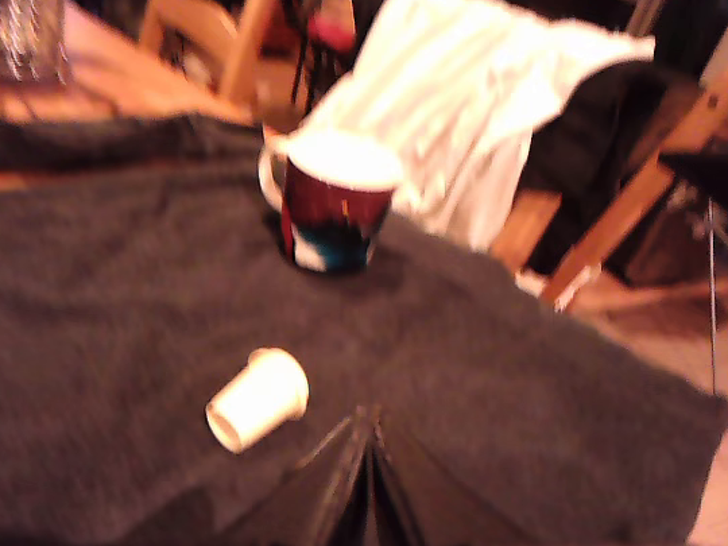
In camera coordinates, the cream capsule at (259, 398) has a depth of 29 centimetres.
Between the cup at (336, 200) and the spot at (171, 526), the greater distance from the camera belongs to the cup at (336, 200).
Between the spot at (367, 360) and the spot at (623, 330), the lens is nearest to the spot at (367, 360).
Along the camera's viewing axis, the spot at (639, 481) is 34 centimetres out.
